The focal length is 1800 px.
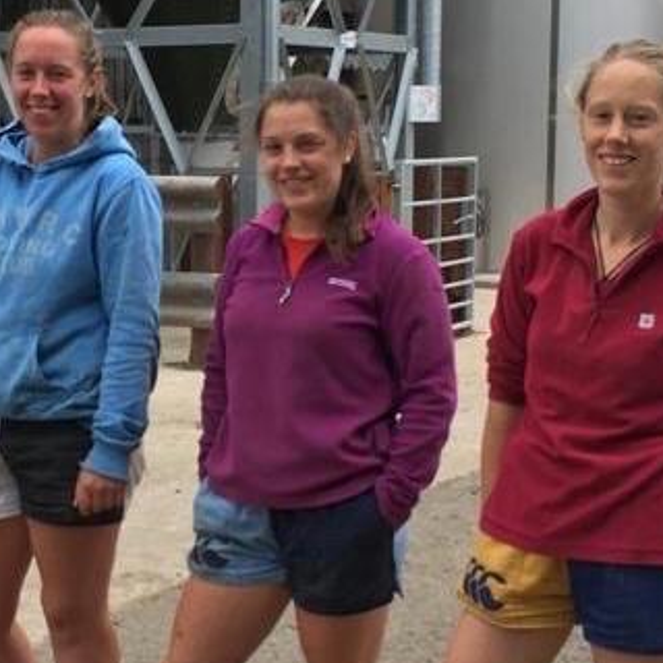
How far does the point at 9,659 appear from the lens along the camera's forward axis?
405cm

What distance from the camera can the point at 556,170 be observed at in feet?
58.8

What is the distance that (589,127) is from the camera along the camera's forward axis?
9.77ft

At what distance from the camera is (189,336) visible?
1214 cm

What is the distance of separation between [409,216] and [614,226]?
10138 millimetres

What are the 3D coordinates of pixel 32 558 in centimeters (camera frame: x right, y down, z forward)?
(-68, 52, 407)

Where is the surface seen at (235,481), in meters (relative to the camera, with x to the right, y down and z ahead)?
(-0.18, 0.29, 3.42)

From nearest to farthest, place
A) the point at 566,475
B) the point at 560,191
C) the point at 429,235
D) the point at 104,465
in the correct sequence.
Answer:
the point at 566,475 < the point at 104,465 < the point at 429,235 < the point at 560,191

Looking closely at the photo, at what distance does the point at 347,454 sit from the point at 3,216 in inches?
40.1

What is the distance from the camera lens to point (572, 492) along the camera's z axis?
9.60 feet

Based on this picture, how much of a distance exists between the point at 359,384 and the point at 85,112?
3.07 feet

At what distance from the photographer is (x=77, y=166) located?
381cm

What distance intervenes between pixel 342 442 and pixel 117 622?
2.64 meters

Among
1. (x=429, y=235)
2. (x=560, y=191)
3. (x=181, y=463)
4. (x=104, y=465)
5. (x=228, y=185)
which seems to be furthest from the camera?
(x=560, y=191)

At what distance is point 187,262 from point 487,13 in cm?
741

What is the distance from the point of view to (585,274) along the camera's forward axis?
2990mm

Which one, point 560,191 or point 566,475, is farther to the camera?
point 560,191

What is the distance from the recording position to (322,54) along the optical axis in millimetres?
13638

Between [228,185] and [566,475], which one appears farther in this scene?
[228,185]

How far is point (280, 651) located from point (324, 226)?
2404 mm

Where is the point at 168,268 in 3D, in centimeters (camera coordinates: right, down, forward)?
(-105, -41, 1162)

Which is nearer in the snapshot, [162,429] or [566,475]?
[566,475]

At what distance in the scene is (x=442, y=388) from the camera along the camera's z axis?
3.36m
